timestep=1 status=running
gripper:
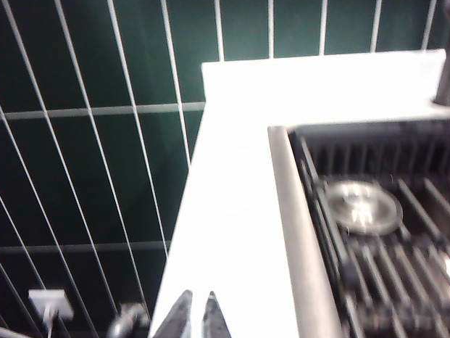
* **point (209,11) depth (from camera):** 48.8 centimeters.
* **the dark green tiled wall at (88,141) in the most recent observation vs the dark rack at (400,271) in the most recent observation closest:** The dark rack.
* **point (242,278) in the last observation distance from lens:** 22.0 centimeters.
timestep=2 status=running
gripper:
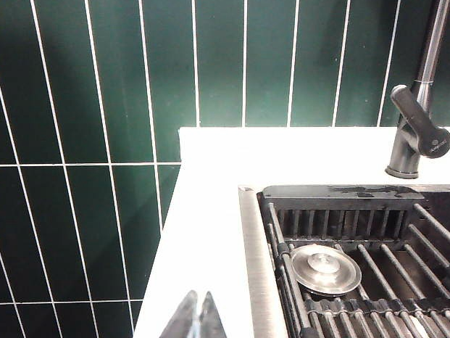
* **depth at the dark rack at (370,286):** 38.4 centimeters.
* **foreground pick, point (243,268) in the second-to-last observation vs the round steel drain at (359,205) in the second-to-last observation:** Point (243,268) in the second-to-last observation.
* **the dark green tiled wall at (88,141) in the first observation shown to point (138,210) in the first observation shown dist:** 16.6 centimeters.
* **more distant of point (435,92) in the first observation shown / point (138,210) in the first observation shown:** Point (138,210) in the first observation shown.
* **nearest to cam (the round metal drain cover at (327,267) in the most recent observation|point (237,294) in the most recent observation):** Point (237,294) in the most recent observation.
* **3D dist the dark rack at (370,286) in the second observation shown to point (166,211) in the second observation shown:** 36.4 centimeters.
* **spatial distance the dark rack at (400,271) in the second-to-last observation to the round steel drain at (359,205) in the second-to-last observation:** 7.9 centimeters.
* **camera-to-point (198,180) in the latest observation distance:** 49.5 centimeters.
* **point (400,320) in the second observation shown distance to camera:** 33.3 centimeters.
